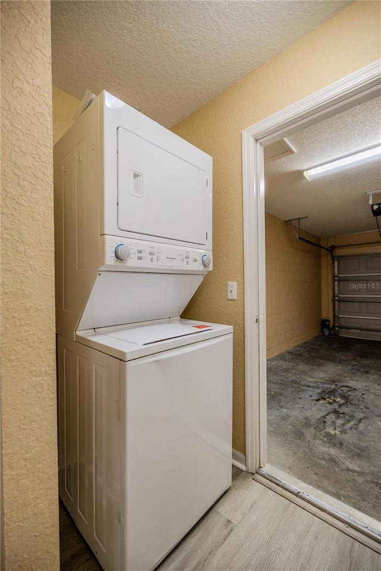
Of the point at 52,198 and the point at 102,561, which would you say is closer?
the point at 52,198

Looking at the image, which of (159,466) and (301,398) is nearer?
(159,466)

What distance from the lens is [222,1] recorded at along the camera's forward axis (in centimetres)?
117

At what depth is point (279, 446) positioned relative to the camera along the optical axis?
184 centimetres

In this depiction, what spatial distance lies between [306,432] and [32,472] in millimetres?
2051

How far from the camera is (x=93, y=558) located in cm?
107

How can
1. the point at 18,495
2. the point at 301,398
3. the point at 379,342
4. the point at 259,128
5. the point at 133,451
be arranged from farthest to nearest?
the point at 379,342 > the point at 301,398 > the point at 259,128 > the point at 133,451 > the point at 18,495

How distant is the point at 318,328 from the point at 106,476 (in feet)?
21.2

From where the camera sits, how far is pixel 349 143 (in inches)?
88.6

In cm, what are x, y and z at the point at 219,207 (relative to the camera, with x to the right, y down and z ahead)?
(20, -55, 174)

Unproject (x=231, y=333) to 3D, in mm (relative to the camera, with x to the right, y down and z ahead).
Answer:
(236, 274, 1409)

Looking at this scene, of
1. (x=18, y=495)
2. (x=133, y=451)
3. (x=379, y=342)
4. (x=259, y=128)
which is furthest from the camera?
(x=379, y=342)

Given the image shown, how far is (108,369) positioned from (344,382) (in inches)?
131

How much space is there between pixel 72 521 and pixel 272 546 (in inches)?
38.5

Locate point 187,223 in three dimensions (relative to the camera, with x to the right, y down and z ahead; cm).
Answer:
(-1, -34, 133)

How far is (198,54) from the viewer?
1.45 m

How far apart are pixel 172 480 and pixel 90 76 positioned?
232 cm

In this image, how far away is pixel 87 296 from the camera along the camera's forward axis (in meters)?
1.08

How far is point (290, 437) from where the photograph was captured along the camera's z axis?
6.48 feet

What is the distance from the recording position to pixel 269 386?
3041 mm

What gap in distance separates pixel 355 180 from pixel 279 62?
2158mm

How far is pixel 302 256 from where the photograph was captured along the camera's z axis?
548 cm

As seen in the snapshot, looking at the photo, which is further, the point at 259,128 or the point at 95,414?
the point at 259,128
